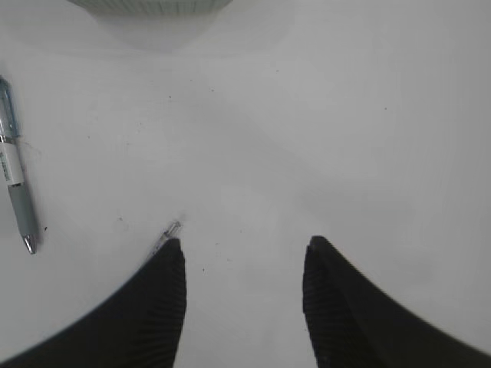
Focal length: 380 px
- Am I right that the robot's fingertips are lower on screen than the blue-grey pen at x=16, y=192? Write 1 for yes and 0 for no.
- 1
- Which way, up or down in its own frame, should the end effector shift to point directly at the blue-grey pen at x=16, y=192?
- Down
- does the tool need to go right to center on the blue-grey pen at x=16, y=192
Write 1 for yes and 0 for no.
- 0
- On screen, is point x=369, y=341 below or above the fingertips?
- Below
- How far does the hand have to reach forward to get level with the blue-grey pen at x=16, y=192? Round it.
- About 16 cm
